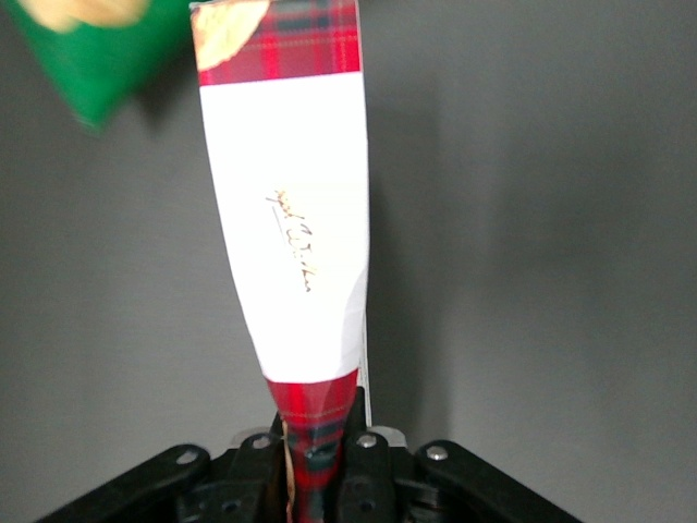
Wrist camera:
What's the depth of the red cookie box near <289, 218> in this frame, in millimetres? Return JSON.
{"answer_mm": 95}
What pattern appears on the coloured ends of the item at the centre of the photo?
Tartan plaid
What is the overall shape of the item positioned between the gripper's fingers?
Long and narrow, tapering downward
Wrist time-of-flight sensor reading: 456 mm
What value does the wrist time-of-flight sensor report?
The wrist time-of-flight sensor reports 456 mm.
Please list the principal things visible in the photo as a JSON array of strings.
["red and white package", "green package", "black gripper", "grey surface"]
